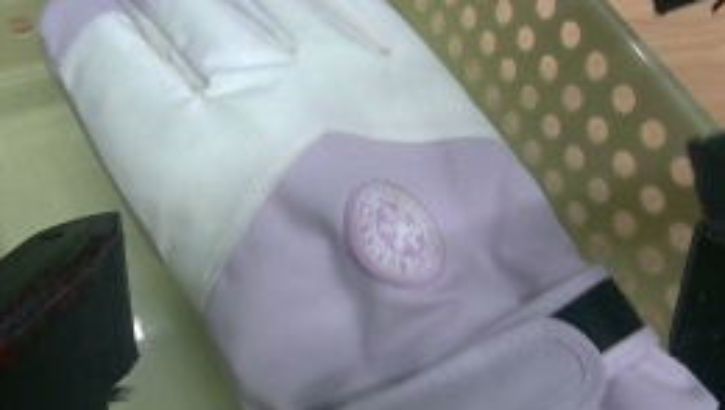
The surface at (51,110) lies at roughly 232 mm from the camera.
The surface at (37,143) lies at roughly 224 mm from the camera.
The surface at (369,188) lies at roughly 158 mm from the camera.
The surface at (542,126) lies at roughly 234 mm from the camera.
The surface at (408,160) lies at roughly 172 mm from the camera.
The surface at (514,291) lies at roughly 160 mm from the camera.
